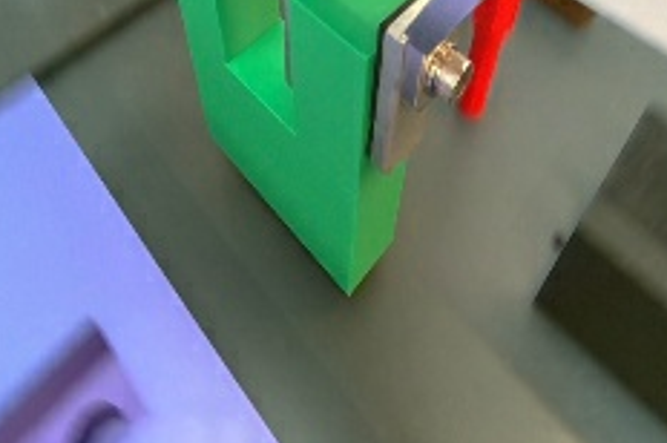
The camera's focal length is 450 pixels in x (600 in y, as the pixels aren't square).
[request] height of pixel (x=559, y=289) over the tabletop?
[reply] Around 1.8 cm.
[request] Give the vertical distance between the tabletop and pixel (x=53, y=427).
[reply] Around 3.3 cm.
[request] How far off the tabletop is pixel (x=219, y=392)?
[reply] Around 5.3 cm.
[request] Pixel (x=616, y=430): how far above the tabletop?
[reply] Around 0.0 cm.
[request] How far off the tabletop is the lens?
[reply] Around 18.7 cm.
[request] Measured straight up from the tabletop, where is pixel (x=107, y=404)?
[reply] Around 3.1 cm.
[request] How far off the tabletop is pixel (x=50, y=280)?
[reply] Around 5.4 cm.
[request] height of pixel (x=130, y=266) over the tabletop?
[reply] Around 5.4 cm.
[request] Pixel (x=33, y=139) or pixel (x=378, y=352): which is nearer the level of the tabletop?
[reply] Pixel (x=378, y=352).
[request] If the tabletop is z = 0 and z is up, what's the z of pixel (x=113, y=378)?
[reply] Around 3.3 cm.
